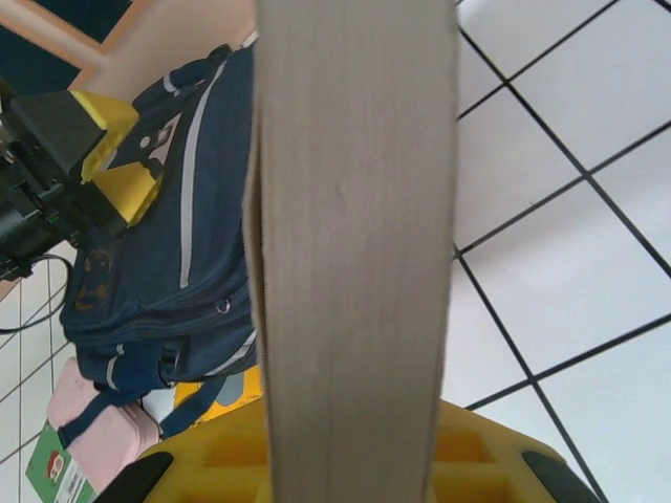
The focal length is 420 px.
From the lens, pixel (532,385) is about 10.5 inches away.
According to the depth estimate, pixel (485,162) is 12.5 inches from the camera.
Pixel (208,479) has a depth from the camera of 2.3 inches.
